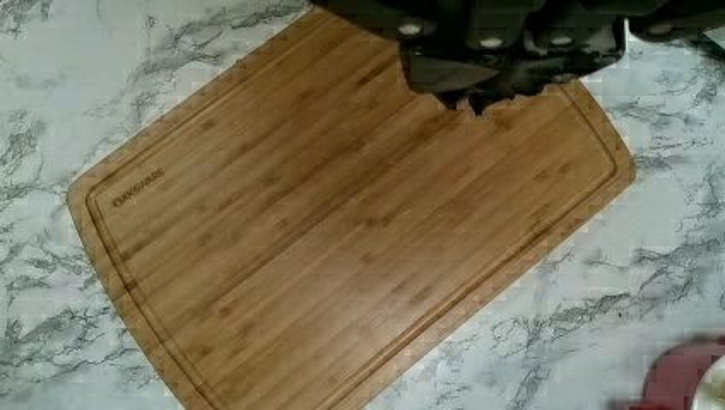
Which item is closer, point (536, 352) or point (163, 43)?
point (536, 352)

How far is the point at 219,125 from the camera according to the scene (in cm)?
45.9

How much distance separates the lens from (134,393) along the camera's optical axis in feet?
1.39

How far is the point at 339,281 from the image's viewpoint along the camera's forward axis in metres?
0.43

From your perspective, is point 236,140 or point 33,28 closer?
point 236,140

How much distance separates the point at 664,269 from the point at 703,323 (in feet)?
0.17

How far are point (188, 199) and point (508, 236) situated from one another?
269 millimetres

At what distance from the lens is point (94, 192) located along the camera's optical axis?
1.491ft

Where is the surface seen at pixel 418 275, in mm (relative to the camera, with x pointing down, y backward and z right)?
(62, -428, 38)

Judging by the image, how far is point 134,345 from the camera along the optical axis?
430mm

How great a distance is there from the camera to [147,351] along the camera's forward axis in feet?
1.40

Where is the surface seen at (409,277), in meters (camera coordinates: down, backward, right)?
(0.064, -0.428, 0.032)

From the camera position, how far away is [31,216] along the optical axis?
1.496 ft

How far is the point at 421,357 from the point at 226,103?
0.892ft

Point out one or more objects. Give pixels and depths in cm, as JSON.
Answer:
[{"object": "bamboo cutting board", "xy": [342, 231], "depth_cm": 43.6}]

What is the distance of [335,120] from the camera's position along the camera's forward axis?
1.494 ft

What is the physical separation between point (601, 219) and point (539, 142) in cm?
8.3
